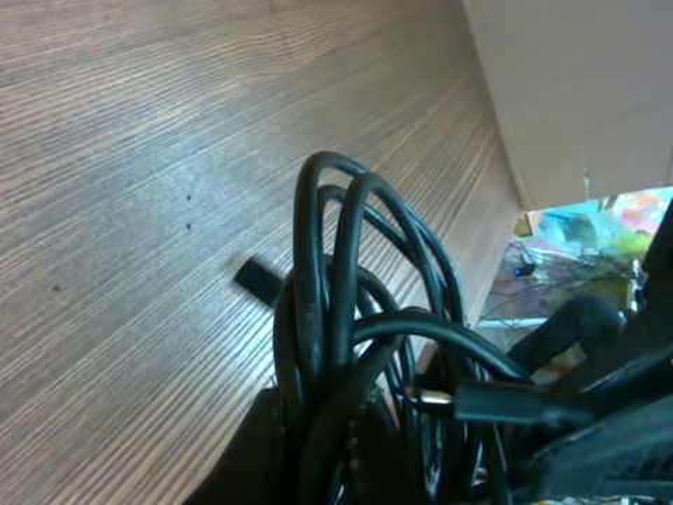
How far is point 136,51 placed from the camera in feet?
0.892

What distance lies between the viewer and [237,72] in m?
0.336

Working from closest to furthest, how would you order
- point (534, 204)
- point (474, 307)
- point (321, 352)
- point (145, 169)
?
point (321, 352) → point (145, 169) → point (474, 307) → point (534, 204)

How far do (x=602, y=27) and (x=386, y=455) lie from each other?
78.1 cm

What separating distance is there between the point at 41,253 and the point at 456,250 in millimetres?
497

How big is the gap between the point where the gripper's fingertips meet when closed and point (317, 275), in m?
0.030

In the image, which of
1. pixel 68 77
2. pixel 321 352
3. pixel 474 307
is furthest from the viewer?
pixel 474 307

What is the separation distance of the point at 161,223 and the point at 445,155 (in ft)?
1.430

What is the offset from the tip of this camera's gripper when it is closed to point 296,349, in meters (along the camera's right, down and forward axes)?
(-0.003, -0.013, 0.002)

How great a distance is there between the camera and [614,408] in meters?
0.104

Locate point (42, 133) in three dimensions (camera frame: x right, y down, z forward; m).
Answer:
(-0.151, -0.061, 0.225)

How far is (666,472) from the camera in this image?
10.9cm

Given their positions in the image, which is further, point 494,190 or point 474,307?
point 494,190

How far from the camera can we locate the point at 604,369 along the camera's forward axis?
4.17 inches

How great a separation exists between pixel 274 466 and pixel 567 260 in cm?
259.3

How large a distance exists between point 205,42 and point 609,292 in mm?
2438

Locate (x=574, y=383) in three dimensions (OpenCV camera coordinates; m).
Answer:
(0.055, 0.030, 0.107)

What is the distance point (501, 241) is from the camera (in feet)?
2.474

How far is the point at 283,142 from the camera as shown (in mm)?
367

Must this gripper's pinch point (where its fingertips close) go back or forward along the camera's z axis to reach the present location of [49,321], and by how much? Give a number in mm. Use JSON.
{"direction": "forward", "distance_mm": 124}

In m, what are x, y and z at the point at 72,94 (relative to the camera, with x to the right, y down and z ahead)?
(-0.144, -0.086, 0.239)

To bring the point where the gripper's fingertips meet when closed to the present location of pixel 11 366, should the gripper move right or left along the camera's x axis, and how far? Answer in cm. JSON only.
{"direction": "left", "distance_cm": 14.7}

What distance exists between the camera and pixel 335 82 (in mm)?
432

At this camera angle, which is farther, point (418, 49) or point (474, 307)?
point (474, 307)

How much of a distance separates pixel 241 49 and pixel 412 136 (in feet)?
0.858

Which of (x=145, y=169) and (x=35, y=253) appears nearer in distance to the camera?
(x=35, y=253)

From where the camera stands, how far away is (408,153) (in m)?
0.531
